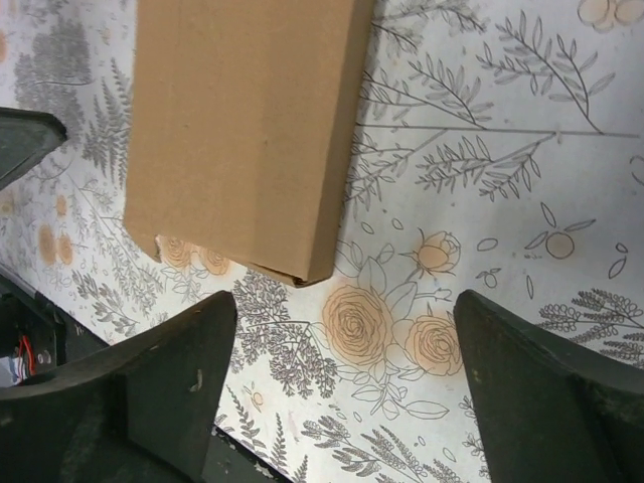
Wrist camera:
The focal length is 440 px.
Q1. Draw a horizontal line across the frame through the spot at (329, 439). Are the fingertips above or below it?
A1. above

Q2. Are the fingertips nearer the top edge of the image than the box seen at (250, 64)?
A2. no

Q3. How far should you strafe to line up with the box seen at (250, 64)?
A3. left by 0.040 metres

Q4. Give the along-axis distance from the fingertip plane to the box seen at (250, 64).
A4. approximately 0.092 metres

